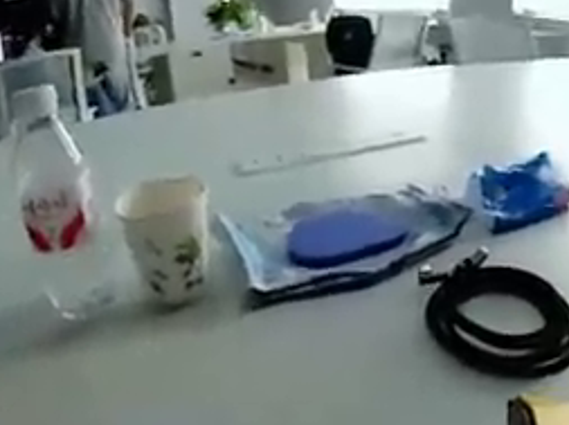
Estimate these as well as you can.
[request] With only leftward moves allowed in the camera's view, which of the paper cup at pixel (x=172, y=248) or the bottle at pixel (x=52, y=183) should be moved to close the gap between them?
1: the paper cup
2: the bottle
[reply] 1: the paper cup
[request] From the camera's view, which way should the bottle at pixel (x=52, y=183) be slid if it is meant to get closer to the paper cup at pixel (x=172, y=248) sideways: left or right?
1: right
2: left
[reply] 1: right
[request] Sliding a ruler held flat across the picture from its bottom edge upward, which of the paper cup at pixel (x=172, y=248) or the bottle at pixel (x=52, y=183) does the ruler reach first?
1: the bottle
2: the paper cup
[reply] 2: the paper cup
